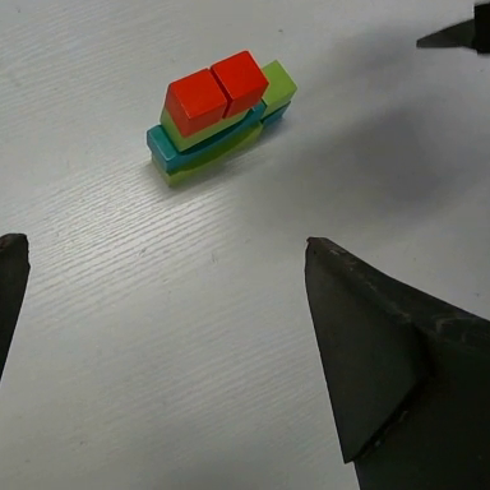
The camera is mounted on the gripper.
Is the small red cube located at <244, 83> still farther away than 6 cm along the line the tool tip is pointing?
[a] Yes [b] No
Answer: a
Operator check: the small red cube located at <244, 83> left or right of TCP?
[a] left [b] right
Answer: b
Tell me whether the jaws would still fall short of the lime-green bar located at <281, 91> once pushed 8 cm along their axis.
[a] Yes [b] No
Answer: a
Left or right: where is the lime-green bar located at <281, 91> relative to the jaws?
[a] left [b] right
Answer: b
